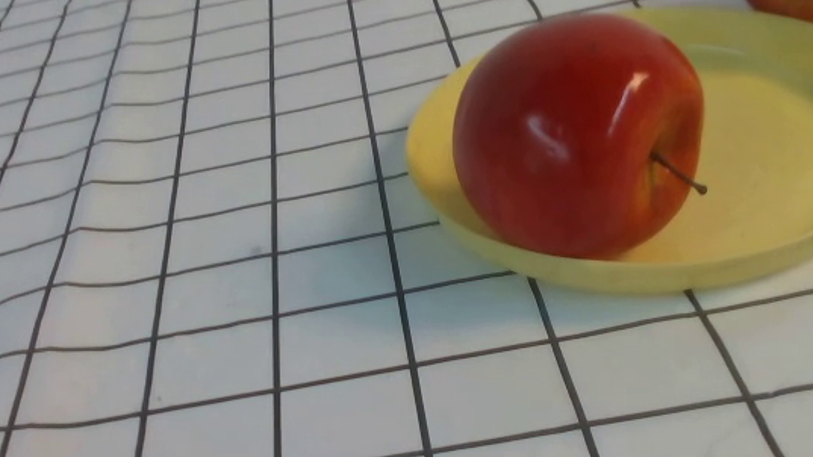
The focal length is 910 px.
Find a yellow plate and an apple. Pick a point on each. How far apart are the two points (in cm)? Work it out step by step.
Yellow plate: pixel (753, 227), depth: about 32.8 cm
Apple: pixel (582, 112), depth: about 28.5 cm
Gap across the image: about 7.9 cm
Depth gap = 32.8 - 28.5 = 4.3 cm
Total distance = sqrt(gap across the image^2 + depth gap^2) = sqrt(7.9^2 + 4.3^2) = 9.0 cm
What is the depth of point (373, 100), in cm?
46.0
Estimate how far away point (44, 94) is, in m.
0.55
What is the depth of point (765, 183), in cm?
34.4
